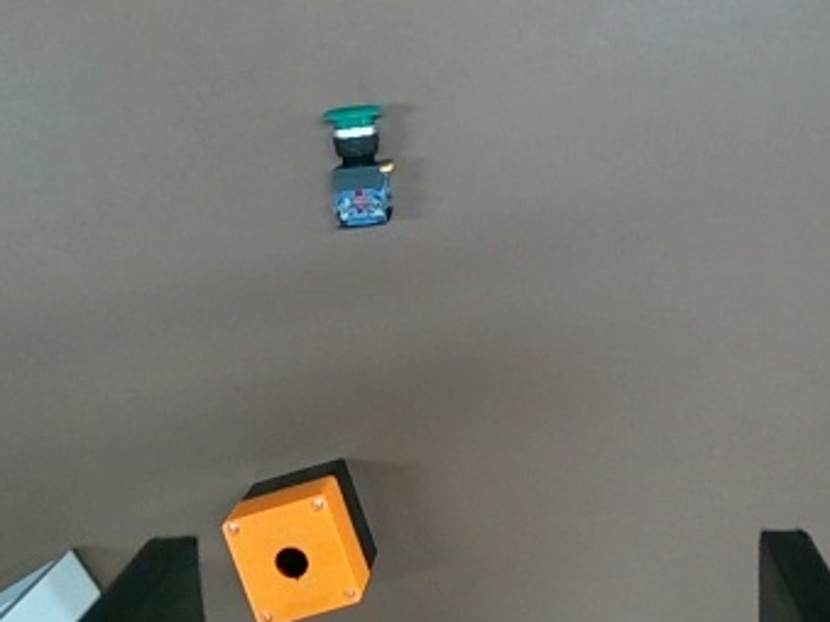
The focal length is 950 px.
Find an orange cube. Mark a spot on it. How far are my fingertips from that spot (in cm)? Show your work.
Where the fingertips would meet: at (481, 549), depth ≈ 16.4 cm
Orange cube: at (299, 542), depth ≈ 61.4 cm
Forward = object depth - fingertip depth = 61.4 - 16.4 = 45.0 cm
Right of the fingertips ≈ -14.8 cm
Down from the fingertips ≈ 16.0 cm
Distance = √(forward² + right² + down²) = √(45.0² + (-14.8)² + 16.0²) = 50.0 cm
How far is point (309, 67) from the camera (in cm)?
63.7
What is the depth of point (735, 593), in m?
0.683
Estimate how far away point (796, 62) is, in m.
0.632
